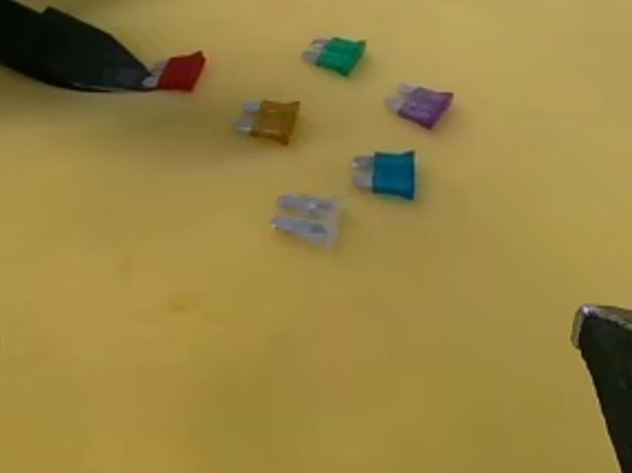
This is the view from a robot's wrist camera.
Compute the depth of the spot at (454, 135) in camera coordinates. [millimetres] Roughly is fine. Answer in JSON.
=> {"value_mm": 296}
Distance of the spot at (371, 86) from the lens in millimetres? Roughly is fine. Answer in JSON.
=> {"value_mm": 309}
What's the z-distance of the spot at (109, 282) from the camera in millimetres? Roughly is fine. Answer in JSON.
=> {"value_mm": 222}
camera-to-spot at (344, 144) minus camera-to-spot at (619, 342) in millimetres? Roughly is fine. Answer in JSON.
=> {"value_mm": 181}
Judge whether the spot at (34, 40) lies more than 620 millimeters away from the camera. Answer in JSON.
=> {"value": false}
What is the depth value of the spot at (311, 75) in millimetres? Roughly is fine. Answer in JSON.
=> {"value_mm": 308}
